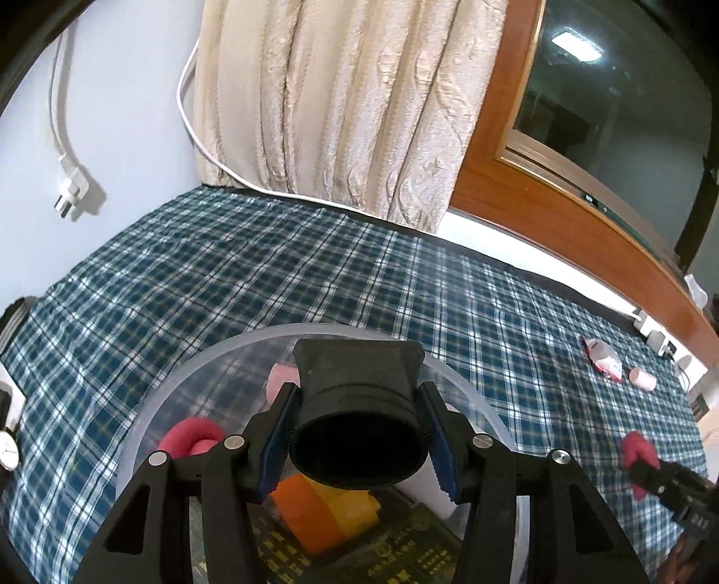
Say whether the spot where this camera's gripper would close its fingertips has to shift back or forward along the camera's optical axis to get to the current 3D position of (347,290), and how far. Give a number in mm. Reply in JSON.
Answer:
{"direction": "forward", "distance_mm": 142}

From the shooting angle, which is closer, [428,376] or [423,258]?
[428,376]

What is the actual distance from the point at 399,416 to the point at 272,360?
11.5 cm

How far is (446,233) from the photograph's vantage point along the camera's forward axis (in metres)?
0.43

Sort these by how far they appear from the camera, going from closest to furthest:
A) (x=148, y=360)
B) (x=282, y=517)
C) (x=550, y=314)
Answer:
(x=282, y=517)
(x=148, y=360)
(x=550, y=314)

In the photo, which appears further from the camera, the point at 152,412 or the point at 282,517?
the point at 152,412

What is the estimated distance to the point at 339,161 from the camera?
35.3 centimetres

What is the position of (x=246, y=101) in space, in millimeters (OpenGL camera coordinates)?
(-162, 302, -278)

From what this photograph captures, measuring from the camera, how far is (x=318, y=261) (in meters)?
0.30

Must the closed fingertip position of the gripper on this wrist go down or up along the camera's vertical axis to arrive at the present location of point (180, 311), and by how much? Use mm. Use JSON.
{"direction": "up", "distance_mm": 39}

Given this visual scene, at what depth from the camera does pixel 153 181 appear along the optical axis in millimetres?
304

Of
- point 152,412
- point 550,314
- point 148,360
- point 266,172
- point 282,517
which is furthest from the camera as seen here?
point 266,172

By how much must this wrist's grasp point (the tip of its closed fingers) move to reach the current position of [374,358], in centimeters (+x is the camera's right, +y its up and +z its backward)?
(0.6, 1.7, 1.6)

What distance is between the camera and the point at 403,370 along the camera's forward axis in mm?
111

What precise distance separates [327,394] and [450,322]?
0.21m

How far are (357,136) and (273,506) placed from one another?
396 millimetres

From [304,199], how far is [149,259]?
0.26m

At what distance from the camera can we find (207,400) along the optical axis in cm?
15.7

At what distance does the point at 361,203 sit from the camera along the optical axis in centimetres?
41.2

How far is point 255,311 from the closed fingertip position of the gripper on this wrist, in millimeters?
137

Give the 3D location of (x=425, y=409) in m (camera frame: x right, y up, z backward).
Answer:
(0.023, -0.034, -0.094)

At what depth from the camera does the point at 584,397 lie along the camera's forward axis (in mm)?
228

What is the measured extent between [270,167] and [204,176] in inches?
5.45

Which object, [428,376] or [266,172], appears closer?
[428,376]

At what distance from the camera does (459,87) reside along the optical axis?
241 mm

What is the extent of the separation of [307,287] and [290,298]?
0.02 m

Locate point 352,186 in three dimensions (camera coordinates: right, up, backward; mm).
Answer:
(-13, 194, -383)
